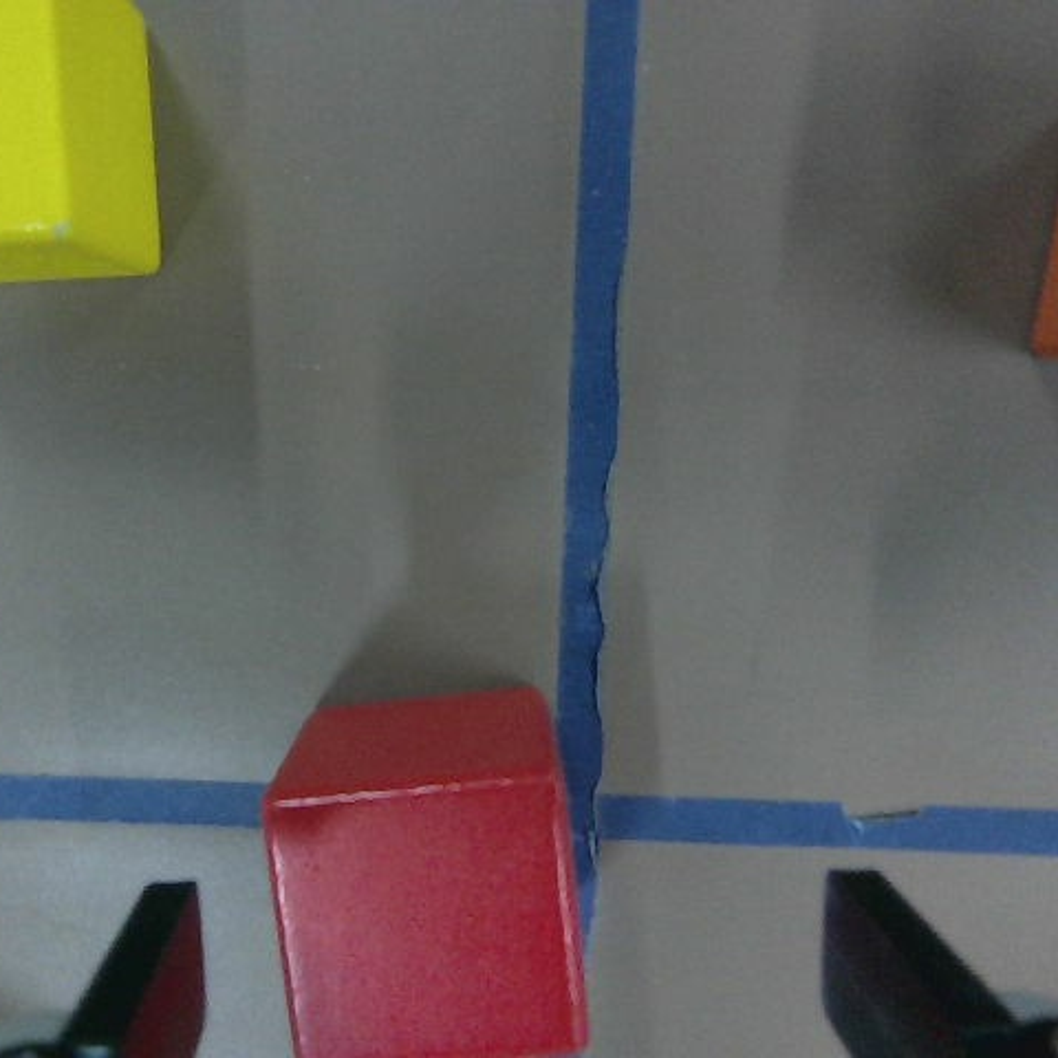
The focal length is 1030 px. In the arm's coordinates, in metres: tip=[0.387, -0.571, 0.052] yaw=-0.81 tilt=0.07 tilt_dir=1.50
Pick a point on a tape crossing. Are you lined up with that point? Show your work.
Tape crossing: at (605, 823)
Where the gripper would land: (504, 885)
Error right in the picture ≈ 0.021 m
Error up in the picture ≈ -0.007 m, after correcting for the viewing angle (in raw pixels, the point is above the landing spot)
Picture right, in the arm's axes = (cos(yaw), sin(yaw)) = (cos(-0.81), sin(-0.81)) = (0.689, -0.724)
Picture up, in the arm's axes = (-sin(yaw), cos(yaw)) = (0.724, 0.689)
Move = error right · picture right + error up · picture up = 0.021 · (0.689, -0.724) + (-0.007) · (0.724, 0.689) = (0.009, -0.020) m
New position = tip + move = (0.387, -0.571) + (0.009, -0.020) = (0.396, -0.591) m
Distance to move = √(0.009² + (-0.020)²) = 0.022 m
Lined up (within 0.02 m)? 0.022 ≥ 0.02, so no
